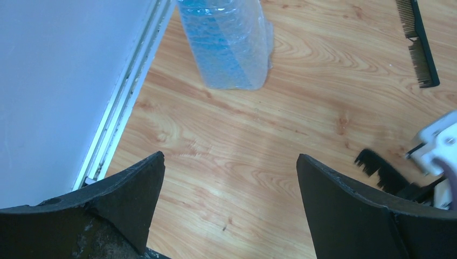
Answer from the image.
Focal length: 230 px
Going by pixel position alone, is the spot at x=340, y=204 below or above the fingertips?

Below

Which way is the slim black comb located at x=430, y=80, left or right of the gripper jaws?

Right

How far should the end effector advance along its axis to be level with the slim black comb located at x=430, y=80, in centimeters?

19.4 centimeters

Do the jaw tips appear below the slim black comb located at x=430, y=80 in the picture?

Yes

